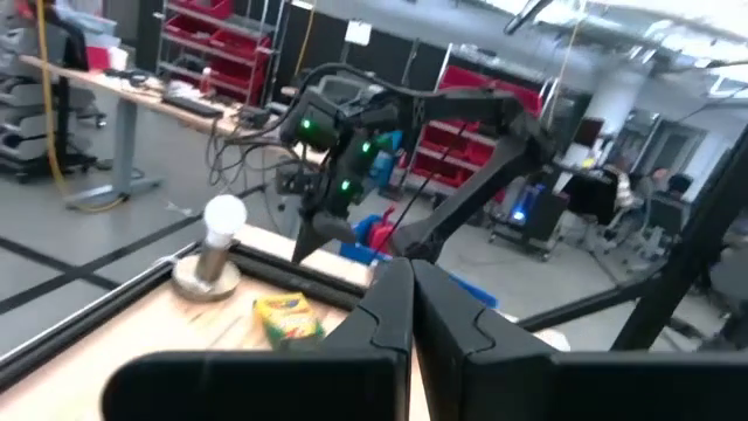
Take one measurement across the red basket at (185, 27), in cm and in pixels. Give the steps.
Real size ≈ 51.6 cm
Edge pixels: (169, 22), (211, 36)
Size in the image = √((211 − 169)² + (36 − 22)²) = 44 px
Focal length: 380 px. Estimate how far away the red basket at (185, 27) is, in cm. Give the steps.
Depth = focal length × real size ÷ size in the image = 380 × 51.6 ÷ 44 = 445.6 cm
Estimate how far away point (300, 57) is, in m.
4.531
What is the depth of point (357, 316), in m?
0.071
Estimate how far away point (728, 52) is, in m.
3.771
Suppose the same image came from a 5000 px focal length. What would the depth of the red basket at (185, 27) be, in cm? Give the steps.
Depth = focal length × real size ÷ size in the image = 5000 × 51.6 ÷ 44 = 5863.6 cm
